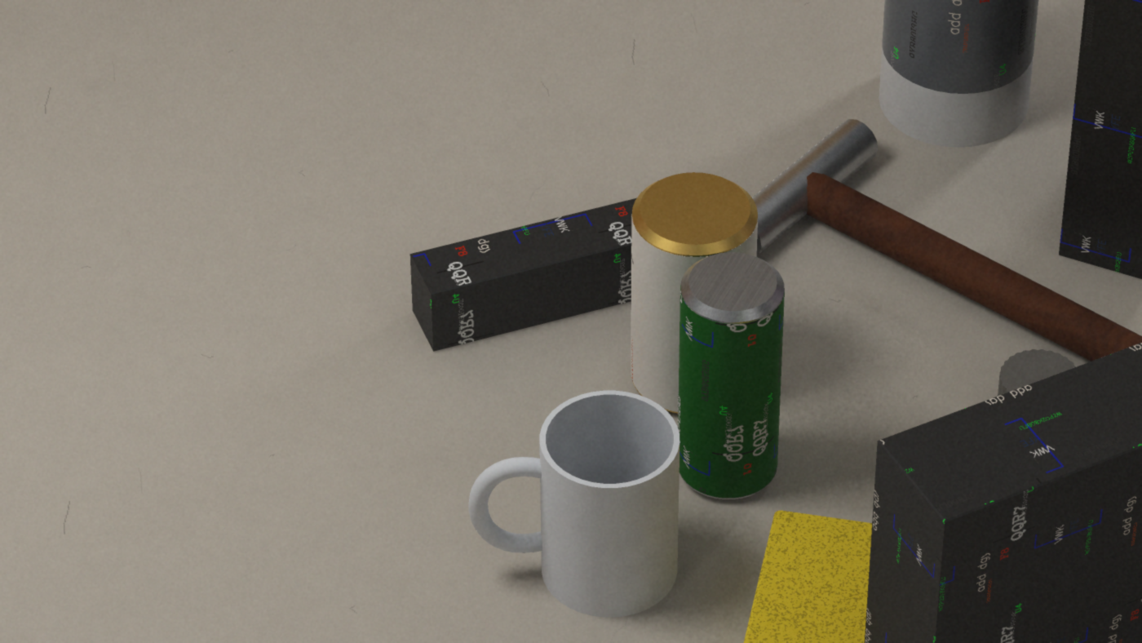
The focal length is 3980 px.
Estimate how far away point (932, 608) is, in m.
1.83
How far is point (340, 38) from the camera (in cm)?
238.9
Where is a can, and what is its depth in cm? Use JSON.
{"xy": [730, 374], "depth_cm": 203.2}
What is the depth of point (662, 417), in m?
2.01
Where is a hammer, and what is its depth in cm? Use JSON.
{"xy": [922, 245], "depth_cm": 221.2}
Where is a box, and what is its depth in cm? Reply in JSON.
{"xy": [524, 276], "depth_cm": 217.1}
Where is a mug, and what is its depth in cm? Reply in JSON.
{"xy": [598, 503], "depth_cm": 198.2}
